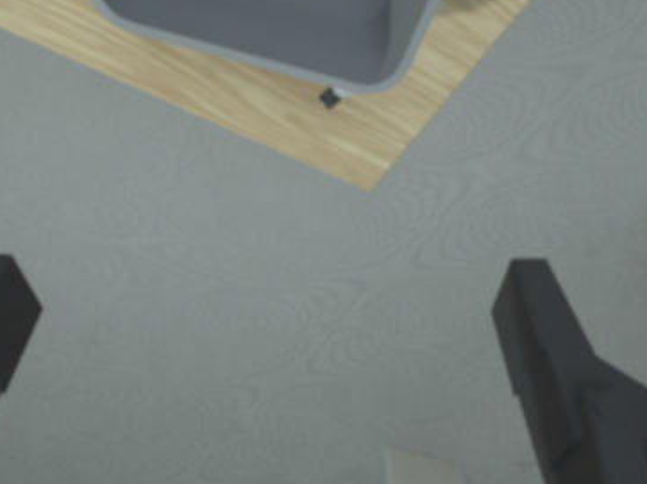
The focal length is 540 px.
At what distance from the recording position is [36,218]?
152.0cm

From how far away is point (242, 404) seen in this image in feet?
7.61

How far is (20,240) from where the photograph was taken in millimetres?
1580

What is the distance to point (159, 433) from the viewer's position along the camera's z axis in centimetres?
249.2

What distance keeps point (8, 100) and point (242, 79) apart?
1.12 m

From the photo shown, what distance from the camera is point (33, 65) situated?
46.62 inches

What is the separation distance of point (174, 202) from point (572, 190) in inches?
43.73

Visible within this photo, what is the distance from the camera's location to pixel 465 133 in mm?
1343

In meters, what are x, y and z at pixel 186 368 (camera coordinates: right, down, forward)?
(-0.529, 0.490, 2.106)

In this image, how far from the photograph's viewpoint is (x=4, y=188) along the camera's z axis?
143.8 cm

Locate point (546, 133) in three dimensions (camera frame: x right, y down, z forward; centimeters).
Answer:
(56.5, -27.7, 134.8)

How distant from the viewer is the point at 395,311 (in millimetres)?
1873

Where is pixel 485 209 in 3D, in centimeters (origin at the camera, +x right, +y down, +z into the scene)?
(46.5, -9.3, 153.5)

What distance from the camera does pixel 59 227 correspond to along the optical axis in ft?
5.08

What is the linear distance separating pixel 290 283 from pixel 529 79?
0.94 metres
